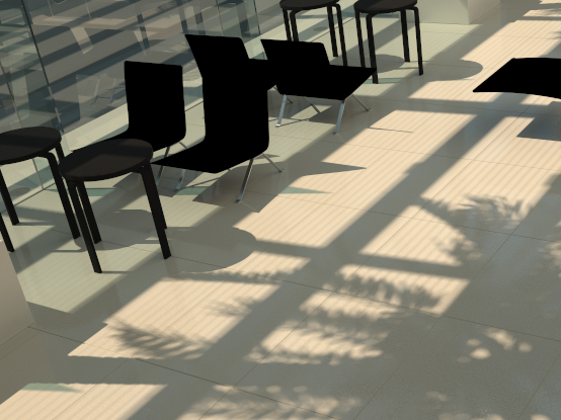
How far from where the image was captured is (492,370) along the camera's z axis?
4.91 metres

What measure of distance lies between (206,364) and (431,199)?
98.3 inches

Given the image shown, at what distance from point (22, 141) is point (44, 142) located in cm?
21

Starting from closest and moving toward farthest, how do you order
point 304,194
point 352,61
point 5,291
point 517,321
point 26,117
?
1. point 517,321
2. point 5,291
3. point 304,194
4. point 26,117
5. point 352,61

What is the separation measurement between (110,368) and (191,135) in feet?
12.9

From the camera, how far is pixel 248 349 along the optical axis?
217 inches

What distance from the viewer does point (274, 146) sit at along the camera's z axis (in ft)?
27.9

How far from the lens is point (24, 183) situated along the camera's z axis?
8.20 meters

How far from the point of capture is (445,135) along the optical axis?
8137mm

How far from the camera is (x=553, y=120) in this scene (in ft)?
26.4

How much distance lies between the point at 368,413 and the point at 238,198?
313 cm

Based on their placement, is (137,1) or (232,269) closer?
(232,269)

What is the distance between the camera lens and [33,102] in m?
7.86

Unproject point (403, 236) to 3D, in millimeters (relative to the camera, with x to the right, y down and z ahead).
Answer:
(913, 194, 6524)

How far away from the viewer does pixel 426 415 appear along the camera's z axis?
466 centimetres

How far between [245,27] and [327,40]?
6.01 feet

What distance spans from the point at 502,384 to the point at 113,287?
301cm

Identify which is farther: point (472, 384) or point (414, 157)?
point (414, 157)

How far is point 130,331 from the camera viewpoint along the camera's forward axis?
5933 millimetres

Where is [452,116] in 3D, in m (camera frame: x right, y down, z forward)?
(1.65, -0.89, 8.51)

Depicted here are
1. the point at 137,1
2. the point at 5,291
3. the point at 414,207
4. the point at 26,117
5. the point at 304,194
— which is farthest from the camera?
the point at 137,1

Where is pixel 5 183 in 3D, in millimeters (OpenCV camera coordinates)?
(-2252, -197, 7646)

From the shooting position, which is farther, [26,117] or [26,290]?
[26,117]
